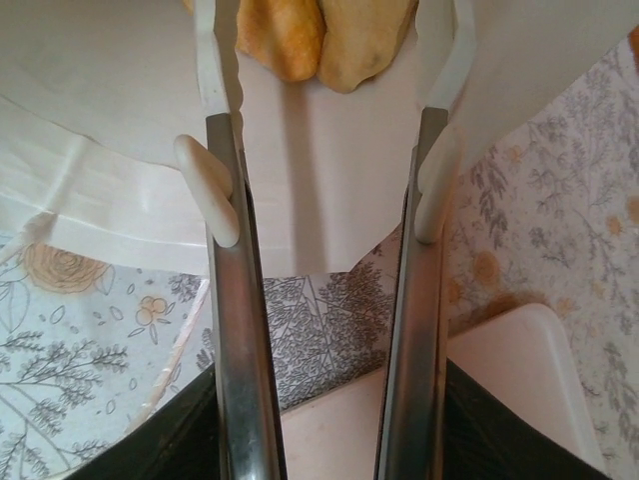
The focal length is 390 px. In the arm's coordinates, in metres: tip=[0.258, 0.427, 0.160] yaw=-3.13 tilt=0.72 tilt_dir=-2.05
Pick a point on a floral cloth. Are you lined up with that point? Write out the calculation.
Floral cloth: pixel (544, 222)
Going straight down, the gripper lands at: (329, 374)
Error right in the picture: about 0.262 m
Error up in the picture: about 0.082 m
Picture right, in the arm's axes = (cos(yaw), sin(yaw)) = (cos(-3.13), sin(-3.13)) = (-1.000, -0.012)
Picture up, in the arm's axes = (-sin(yaw), cos(yaw)) = (0.012, -1.000)
Move = error right * picture right + error up * picture up = 0.262 * (-1.000, -0.012) + 0.082 * (0.012, -1.000) = (-0.261, -0.085) m
New position = tip + move = (0.258, 0.427) + (-0.261, -0.085) = (-0.003, 0.342) m
Length of the move = sqrt((-0.261)^2 + (-0.085)^2) = 0.274 m
Lined up (within 0.02 m)? 0.274 >= 0.02, so no
